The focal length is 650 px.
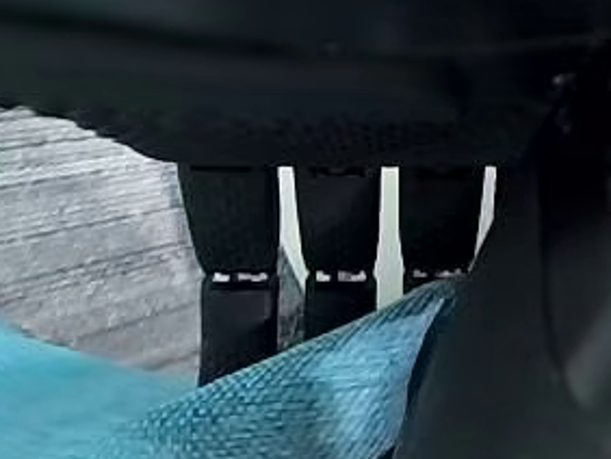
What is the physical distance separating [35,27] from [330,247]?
0.077 m

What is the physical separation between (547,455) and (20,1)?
74mm

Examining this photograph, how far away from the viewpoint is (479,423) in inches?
3.41

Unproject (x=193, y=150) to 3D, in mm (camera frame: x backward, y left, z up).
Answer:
(-98, 15, 11)

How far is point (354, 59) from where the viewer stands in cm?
7.3

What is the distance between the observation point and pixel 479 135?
0.085m

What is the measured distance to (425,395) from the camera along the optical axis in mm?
100

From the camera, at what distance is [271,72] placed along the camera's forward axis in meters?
0.072

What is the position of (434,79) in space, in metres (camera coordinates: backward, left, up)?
(-0.075, -0.015, 0.017)

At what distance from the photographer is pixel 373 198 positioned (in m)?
0.135

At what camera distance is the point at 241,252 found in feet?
0.440

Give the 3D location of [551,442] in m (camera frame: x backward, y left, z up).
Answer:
(-0.076, -0.030, -0.026)

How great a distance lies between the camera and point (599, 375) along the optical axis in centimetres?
6.9

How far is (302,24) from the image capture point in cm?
6.4
